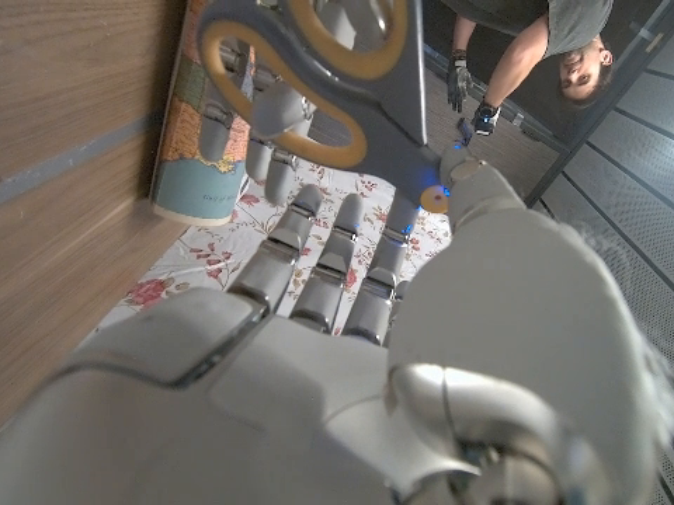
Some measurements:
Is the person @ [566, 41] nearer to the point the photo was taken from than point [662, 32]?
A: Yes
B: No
A

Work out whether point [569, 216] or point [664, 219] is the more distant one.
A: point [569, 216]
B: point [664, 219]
A

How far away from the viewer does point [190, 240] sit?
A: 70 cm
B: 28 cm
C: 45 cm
A

